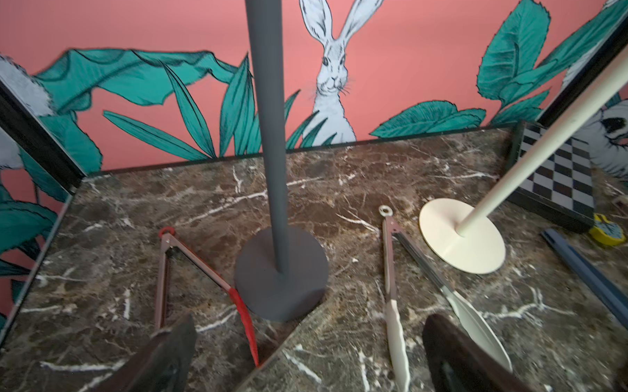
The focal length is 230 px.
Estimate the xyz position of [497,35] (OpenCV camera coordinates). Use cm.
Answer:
(38.7, -31.7, 50.2)

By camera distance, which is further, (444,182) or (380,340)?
(444,182)

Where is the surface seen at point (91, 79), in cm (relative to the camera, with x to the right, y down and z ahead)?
(-35.3, -17.4, 35.5)

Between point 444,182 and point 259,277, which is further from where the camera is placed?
point 444,182

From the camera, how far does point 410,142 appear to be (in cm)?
57.7

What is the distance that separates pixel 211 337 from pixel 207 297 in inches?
1.91

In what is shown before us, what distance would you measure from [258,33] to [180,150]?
0.445m

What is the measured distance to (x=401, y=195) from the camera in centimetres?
46.6

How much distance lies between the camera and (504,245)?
0.409 meters

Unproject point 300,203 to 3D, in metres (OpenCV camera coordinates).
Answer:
(-0.025, 0.013, 0.436)

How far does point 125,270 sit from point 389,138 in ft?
1.915

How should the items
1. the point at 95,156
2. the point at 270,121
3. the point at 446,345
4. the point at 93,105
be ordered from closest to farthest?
the point at 446,345, the point at 270,121, the point at 93,105, the point at 95,156

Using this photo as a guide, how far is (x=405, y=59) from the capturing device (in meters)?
0.482

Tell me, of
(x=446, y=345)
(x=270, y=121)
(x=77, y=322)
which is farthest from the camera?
(x=77, y=322)

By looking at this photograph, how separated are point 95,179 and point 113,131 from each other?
0.310ft

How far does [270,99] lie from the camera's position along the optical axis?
146mm

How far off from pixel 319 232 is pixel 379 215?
0.119 meters

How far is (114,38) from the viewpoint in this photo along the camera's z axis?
1.085 feet

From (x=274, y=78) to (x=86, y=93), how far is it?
0.428m

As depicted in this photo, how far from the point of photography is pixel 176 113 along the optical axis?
430mm

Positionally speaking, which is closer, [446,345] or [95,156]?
[446,345]

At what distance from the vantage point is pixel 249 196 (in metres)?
0.435

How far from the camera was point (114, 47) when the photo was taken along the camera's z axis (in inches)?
13.28
